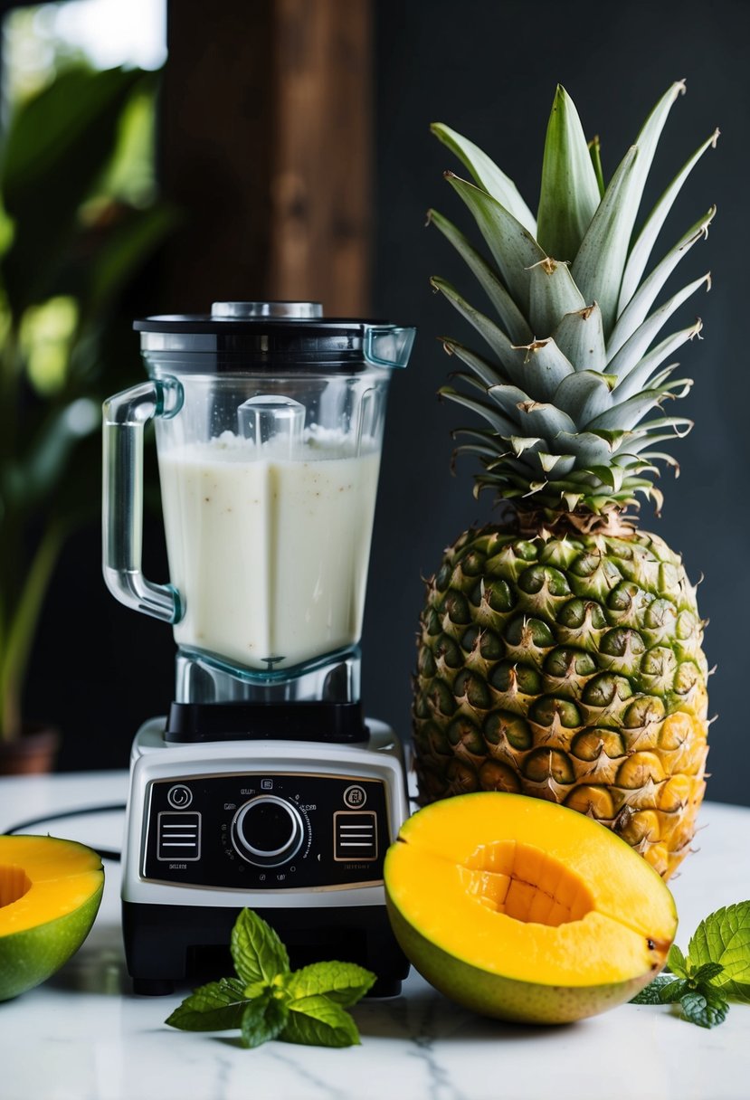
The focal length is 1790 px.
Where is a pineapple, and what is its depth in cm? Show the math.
Position in the image: (566, 494)
Opposite edges: (561, 87), (577, 808)
Span in the image = √((577 - 561)² + (808 - 87)²) = 721 px
Real span ≈ 39.2 cm
Distance from the camera = focal length · real span / span in the image = 1790 · 39.2 / 721 = 97.3 cm
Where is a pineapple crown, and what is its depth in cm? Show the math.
Position in the image: (570, 321)
Opposite edges: (566, 93), (570, 519)
Span in the image = √((570 - 566)² + (519 - 93)²) = 426 px
Real span ≈ 23.2 cm
Distance from the camera = focal length · real span / span in the image = 1790 · 23.2 / 426 = 97.5 cm
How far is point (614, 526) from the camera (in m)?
1.003
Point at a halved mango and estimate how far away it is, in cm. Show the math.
Position in the image: (525, 907)
Opposite edges: (386, 861), (666, 953)
Span in the image = √((666 - 386)² + (953 - 861)²) = 295 px
Real span ≈ 13.9 cm
Distance from the camera = focal length · real span / span in the image = 1790 · 13.9 / 295 = 84.3 cm
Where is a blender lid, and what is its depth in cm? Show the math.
Position in the image: (279, 335)
Opposite edges: (133, 326), (412, 341)
Span in the image = √((412 - 133)² + (341 - 326)²) = 279 px
Real span ≈ 14.7 cm
Distance from the camera = focal length · real span / span in the image = 1790 · 14.7 / 279 = 94.3 cm
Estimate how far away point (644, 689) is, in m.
0.963
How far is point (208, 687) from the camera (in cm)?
98.2
